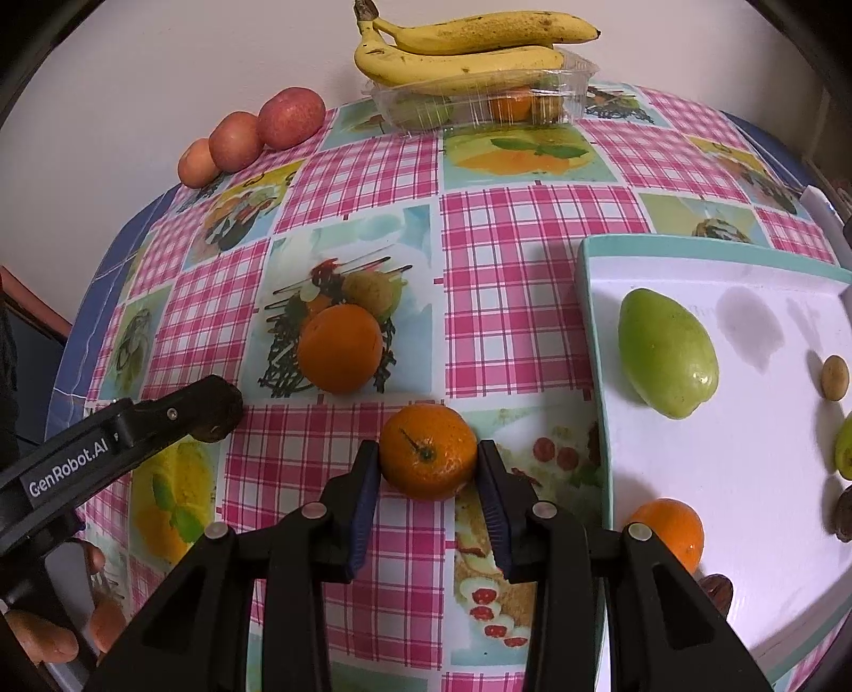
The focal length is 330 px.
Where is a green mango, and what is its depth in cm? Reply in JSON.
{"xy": [670, 363], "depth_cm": 9.1}
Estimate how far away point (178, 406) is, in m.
0.125
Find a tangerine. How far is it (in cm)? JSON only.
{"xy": [338, 352], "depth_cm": 12.9}
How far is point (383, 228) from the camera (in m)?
0.186
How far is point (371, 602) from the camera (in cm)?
11.3
